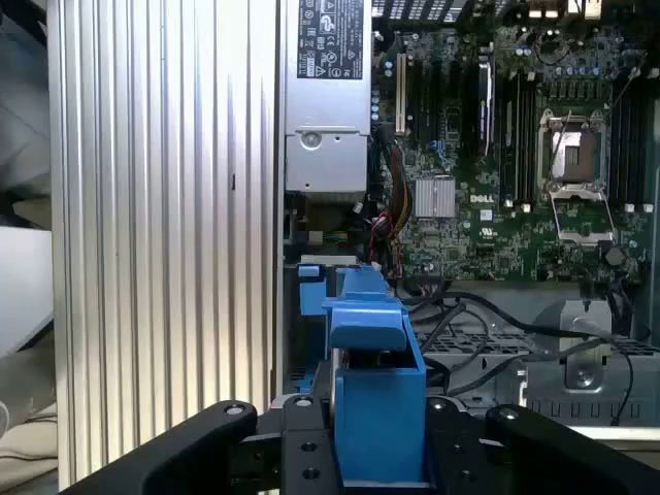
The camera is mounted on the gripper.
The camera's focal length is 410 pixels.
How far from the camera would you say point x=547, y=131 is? 45.4 centimetres
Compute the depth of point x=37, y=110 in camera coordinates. 59.3 centimetres
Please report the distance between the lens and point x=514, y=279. 46.6 centimetres
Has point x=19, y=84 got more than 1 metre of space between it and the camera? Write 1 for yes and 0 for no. 0
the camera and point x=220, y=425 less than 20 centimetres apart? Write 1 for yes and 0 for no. 1
